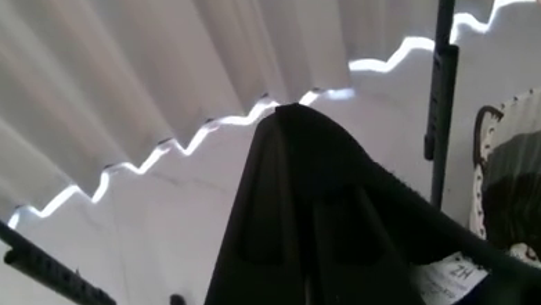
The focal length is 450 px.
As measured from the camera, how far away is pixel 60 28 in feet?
3.596

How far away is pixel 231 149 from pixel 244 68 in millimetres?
293

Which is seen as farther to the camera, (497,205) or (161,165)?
(161,165)

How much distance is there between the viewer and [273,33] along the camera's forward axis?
135.8 centimetres

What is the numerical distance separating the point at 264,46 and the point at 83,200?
2.801 ft

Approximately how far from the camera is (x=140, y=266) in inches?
55.83

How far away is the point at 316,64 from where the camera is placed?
1572mm

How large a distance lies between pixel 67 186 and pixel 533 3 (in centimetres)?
185.5

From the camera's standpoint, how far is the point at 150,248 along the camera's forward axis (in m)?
1.449

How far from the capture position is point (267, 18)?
130.3cm

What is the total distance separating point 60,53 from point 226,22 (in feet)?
1.522

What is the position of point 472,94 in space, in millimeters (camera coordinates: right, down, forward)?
(679, -194, 1530)

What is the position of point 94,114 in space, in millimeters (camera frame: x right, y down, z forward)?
(-546, -118, 1369)

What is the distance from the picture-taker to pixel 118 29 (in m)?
1.163

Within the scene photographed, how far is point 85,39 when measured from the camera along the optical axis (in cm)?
115.6

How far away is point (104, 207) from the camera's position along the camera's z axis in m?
1.569

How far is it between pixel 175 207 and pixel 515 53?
4.256ft

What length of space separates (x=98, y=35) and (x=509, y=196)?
1156mm

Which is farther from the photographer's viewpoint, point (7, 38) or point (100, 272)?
point (100, 272)

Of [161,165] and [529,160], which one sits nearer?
[529,160]

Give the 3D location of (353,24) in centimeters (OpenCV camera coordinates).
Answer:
(27.8, -43.0, 150.9)
